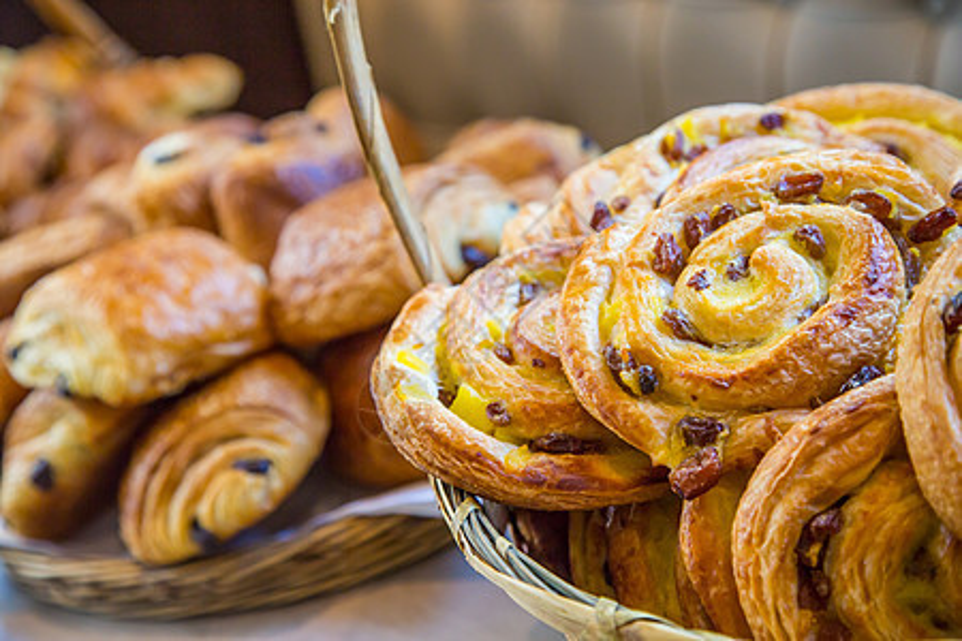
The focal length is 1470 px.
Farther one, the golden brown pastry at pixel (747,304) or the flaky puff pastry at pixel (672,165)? The flaky puff pastry sits farther back.
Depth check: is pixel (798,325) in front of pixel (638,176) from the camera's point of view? yes
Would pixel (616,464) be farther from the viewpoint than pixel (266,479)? no
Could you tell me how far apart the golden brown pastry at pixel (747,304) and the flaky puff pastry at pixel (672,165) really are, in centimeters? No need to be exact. That's roughly 9 centimetres.
